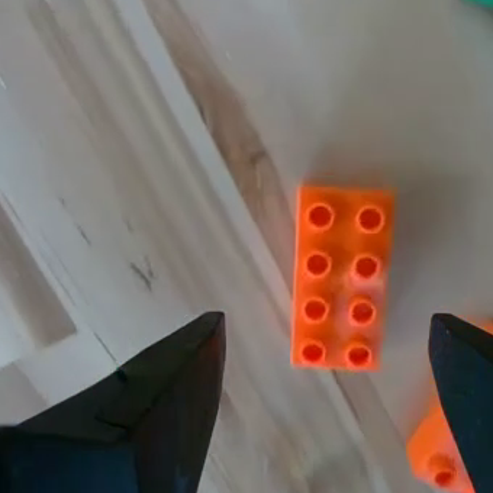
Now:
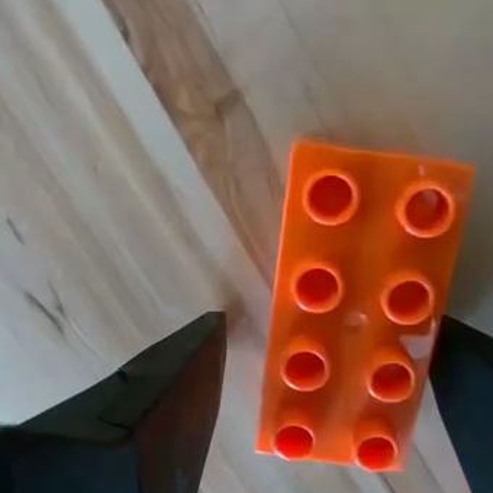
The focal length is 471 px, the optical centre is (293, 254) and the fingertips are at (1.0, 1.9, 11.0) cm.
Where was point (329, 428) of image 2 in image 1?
[332, 344]
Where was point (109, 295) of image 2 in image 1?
[181, 266]
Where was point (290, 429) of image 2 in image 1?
[310, 346]
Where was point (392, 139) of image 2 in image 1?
[350, 180]
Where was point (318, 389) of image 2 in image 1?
[323, 321]
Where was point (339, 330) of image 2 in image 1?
[331, 287]
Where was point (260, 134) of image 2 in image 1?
[276, 174]
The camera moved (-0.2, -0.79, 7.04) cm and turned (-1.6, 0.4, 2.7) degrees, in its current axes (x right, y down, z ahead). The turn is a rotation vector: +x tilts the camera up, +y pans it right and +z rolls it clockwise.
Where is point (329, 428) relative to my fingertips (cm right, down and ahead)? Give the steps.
Same point in image 1: (332, 344)
Lens distortion: small
Without the rotation = (332, 344) rotated by (1.6, -0.4, -2.7) degrees = (332, 329)
Shift in y = 329 − 428 = -99 px
Pixels from centre = 329 − 254 = 75 px
Depth = (focal length × move down − pixels from centre × move ahead) ÷ shift = (471 × (-0.79) − 75 × 7.04) ÷ (-99) = (-372.09 − 528) ÷ (-99) = -900.09 ÷ (-99) = 9.1 cm
Right of the camera = (x − centre x) × depth ÷ focal length = (329 − 293) × 9.1 ÷ 471 = 0.7 cm
Down from the camera = (y − centre y) × depth ÷ focal length = (428 − 254) × 9.1 ÷ 471 = 3.4 cm
From the fingertips = (right, down, depth) − fingertips = (0.7, 3.4, 9.1) − (1.0, 1.9, 11.0) = (-0.3, 1.5, -1.9) cm
Would closing now pinch that exact spot? yes
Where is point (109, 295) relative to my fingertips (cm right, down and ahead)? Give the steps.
Same point in image 1: (181, 266)
Lens distortion: small
Without the rotation = (181, 266) rotated by (1.6, -0.4, -2.7) degrees = (178, 258)
Shift in x = 178 − 109 = 69 px
Pixels from centre = 178 − 293 = -115 px
Depth = (focal length × move right − pixels from centre × move ahead) ÷ shift = (471 × (-0.2) − (-115) × 7.04) ÷ 69 = (-94.2 − (-809.6)) ÷ 69 = 715.4 ÷ 69 = 10.4 cm
Right of the camera = (x − centre x) × depth ÷ focal length = (109 − 293) × 10.4 ÷ 471 = -4.1 cm
Down from the camera = (y − centre y) × depth ÷ focal length = (295 − 254) × 10.4 ÷ 471 = 0.9 cm
From the fingertips = (right, down, depth) − fingertips = (-4.1, 0.9, 10.4) − (1.0, 1.9, 11.0) = (-5.1, -1.0, -0.6) cm
Would closing now pinch that exact spot? no
